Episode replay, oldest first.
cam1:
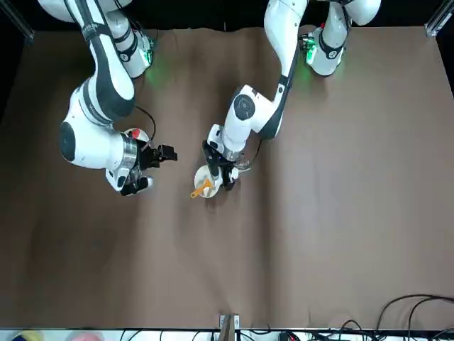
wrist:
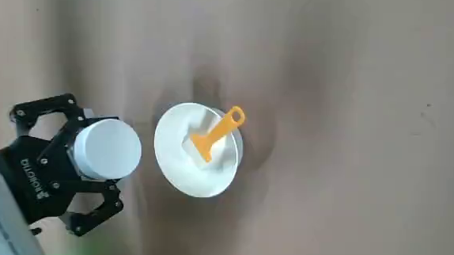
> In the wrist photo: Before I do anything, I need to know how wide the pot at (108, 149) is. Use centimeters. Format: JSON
{"answer_cm": 5.9}
